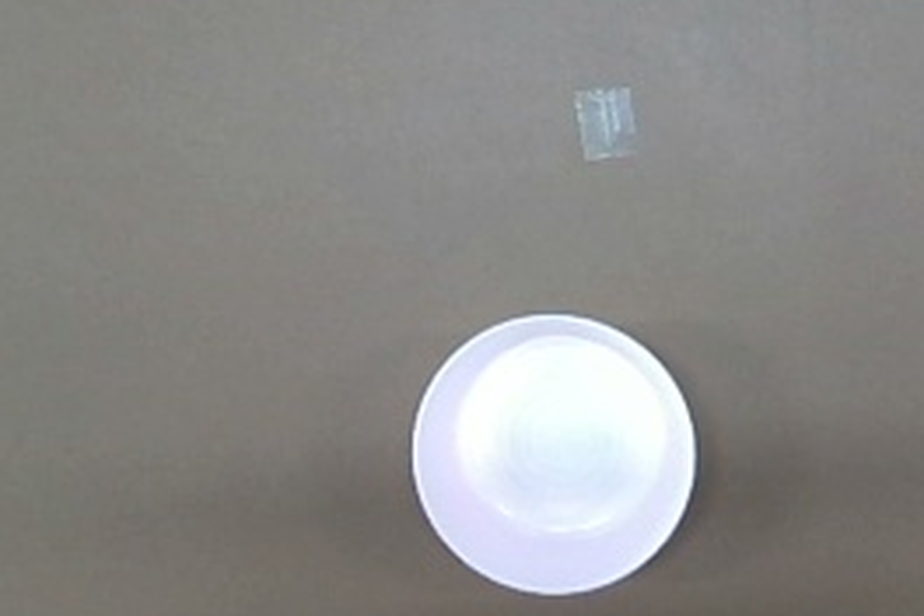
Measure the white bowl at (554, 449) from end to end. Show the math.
Actual size ≈ 12.3 cm
Opposite edges: (414, 455), (694, 455)
Size in pixels = 694 − 414 = 280 px
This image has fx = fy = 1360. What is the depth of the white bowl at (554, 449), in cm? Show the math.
Distance from the camera = focal length × actual size / size in pixels = 1360 × 12.3 / 280 = 59.7 cm
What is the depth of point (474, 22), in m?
0.603
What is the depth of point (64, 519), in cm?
62.6
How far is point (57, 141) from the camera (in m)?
0.614
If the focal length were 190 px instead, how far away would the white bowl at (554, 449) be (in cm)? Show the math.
Distance from the camera = focal length × actual size / size in pixels = 190 × 12.3 / 280 = 8.3 cm
